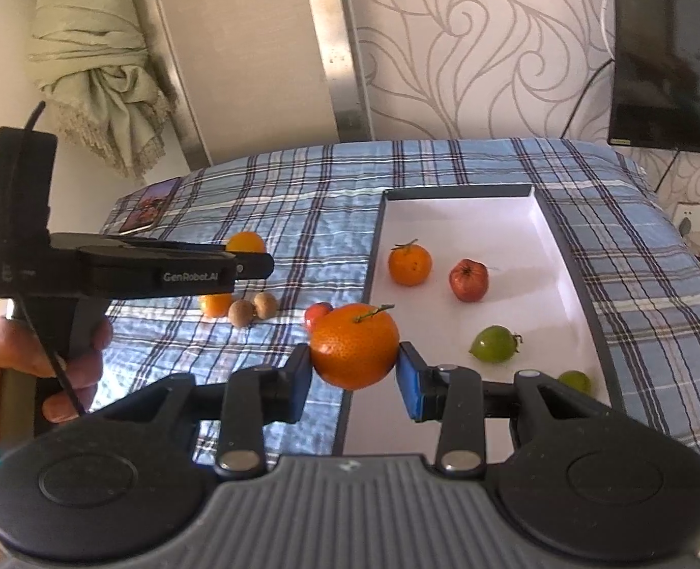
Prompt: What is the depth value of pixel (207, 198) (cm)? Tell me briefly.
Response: I'd say 55.7 cm.

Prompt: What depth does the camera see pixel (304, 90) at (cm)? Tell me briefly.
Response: About 59.3 cm.

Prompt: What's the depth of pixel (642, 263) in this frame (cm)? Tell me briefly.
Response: 30.2 cm, roughly.

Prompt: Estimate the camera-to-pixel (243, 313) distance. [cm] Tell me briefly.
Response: Looks like 33.7 cm.

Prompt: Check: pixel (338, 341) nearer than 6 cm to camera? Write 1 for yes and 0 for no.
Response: 0

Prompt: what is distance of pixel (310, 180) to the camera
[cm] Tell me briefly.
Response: About 52.9 cm.

